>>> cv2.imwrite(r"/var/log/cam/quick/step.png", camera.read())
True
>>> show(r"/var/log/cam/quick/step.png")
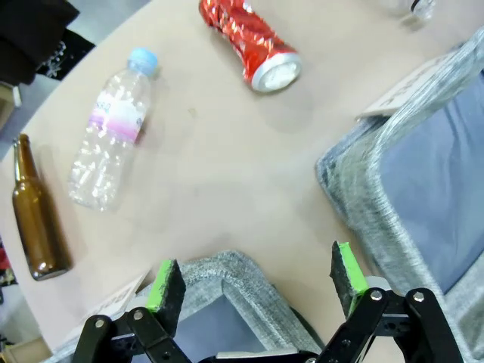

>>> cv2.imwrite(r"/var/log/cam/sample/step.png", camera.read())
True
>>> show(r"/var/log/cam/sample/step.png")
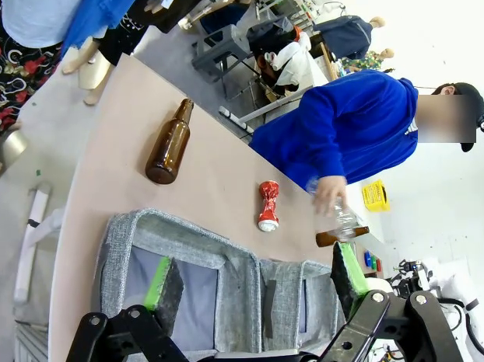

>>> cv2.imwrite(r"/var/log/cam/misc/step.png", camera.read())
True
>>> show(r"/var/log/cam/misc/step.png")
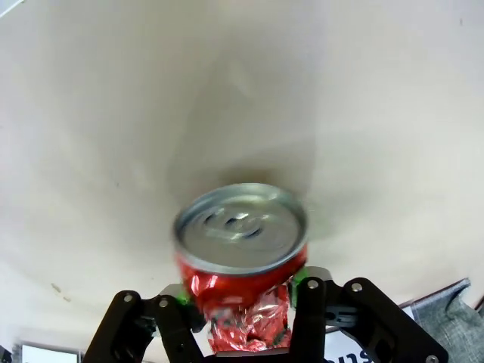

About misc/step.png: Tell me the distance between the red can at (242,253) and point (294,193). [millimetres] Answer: Somewhere around 50 mm.
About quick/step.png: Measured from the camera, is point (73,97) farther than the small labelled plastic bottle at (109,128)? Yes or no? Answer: yes
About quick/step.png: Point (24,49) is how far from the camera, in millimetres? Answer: Estimated at 643 mm.
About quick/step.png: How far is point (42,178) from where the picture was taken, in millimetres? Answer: Maybe 314 mm.
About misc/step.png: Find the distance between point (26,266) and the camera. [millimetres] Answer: It's 157 mm away.
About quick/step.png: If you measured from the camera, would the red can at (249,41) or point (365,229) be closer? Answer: Point (365,229) is nearer the lens.
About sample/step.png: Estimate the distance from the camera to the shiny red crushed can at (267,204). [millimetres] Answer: 709 mm.
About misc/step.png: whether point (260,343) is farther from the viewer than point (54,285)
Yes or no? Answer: no
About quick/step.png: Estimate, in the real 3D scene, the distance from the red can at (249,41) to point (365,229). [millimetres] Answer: Somewhere around 194 mm.
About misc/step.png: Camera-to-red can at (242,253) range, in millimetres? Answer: Estimated at 98 mm.
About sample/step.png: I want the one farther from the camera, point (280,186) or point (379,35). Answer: That would be point (379,35).
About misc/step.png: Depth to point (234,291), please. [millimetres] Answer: Close to 101 mm.
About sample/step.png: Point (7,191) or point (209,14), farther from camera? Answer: Point (209,14), by depth.
